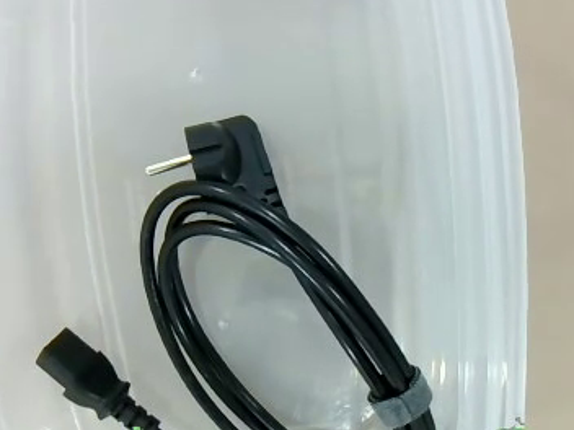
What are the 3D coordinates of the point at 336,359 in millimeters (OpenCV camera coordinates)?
(23, 68, 274)

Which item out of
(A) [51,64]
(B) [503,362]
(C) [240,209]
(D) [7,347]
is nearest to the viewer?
(B) [503,362]

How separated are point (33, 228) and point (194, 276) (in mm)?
80

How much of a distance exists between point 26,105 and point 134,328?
0.392 feet

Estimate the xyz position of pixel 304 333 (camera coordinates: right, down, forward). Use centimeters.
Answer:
(0.8, 5.5, 27.4)

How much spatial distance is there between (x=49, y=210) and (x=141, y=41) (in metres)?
0.090

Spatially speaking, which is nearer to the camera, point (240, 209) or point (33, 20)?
point (240, 209)

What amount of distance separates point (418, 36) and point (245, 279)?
0.138 metres

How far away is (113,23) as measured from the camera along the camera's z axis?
26.6 centimetres

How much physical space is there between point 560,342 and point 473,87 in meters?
0.173

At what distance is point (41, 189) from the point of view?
0.266 meters

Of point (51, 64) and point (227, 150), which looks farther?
point (51, 64)

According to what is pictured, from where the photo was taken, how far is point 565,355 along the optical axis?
10.59 inches

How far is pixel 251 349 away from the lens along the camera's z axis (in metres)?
0.277

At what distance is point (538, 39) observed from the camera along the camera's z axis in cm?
25.8

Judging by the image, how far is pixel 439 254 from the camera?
0.888 feet

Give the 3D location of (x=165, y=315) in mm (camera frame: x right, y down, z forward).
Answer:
(-53, 42, 250)

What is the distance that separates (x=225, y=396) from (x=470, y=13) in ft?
0.625

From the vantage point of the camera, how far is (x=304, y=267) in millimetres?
205

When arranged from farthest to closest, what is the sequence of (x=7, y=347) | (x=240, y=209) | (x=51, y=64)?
1. (x=51, y=64)
2. (x=7, y=347)
3. (x=240, y=209)

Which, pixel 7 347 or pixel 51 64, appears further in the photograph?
pixel 51 64

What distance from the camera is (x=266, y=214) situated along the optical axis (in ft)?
0.693

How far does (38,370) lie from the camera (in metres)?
0.256
